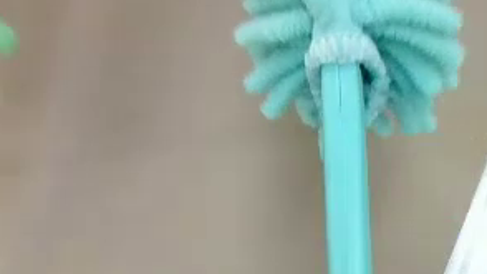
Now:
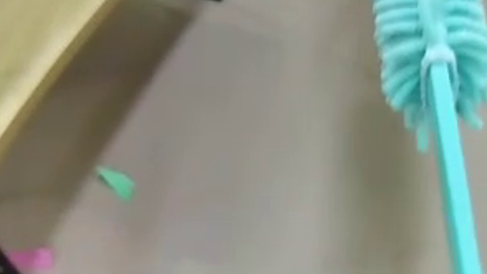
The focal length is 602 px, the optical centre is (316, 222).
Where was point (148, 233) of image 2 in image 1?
[31, 100]
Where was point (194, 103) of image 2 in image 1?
out of view
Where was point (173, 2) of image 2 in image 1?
out of view
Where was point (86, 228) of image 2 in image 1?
out of view
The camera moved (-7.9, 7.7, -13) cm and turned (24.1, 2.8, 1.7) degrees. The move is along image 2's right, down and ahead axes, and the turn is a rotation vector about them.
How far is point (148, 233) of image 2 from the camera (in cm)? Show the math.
Match in image 1: (31, 100)
Lens distortion: too large to triangulate
Depth by eye ≈ 52.1 cm
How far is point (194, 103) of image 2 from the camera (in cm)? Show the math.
Match in image 1: out of view, so can't triangulate
Depth by eye ≈ 59.3 cm
